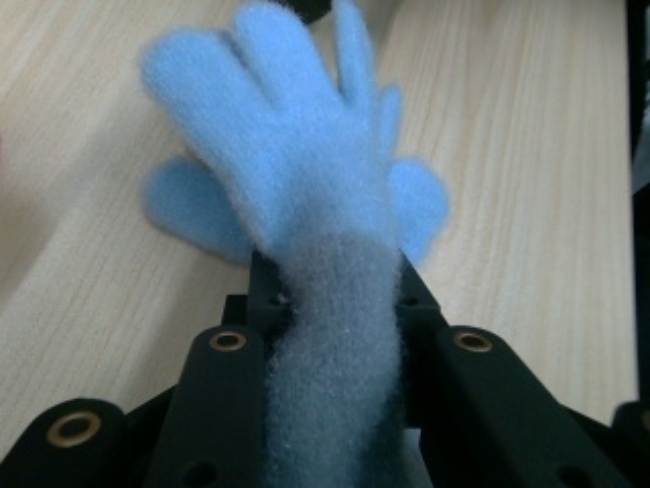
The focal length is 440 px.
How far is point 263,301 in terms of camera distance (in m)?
0.080

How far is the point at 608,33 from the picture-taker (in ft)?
0.673

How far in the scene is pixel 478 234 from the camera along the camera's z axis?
14.3cm

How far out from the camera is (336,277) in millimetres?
82

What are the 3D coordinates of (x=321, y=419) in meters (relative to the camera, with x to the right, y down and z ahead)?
(-0.001, 0.028, 0.071)

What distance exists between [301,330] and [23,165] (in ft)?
0.276

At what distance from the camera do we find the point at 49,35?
0.119 meters

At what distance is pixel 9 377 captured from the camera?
3.48 inches

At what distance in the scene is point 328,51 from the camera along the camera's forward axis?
0.470 ft

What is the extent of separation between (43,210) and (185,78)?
4.9 cm

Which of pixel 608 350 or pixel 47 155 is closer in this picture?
pixel 47 155

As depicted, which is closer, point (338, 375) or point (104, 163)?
point (338, 375)

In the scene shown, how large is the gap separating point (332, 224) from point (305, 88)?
0.032 metres

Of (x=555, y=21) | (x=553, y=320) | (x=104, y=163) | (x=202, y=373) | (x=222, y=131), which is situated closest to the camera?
(x=202, y=373)

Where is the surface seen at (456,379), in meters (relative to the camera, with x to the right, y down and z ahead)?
(0.018, 0.019, 0.064)

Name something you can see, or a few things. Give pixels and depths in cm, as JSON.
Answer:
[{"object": "blue fleece glove", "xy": [301, 173], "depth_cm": 9.0}]

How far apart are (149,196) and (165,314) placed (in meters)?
0.030

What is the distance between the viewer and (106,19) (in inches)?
5.00
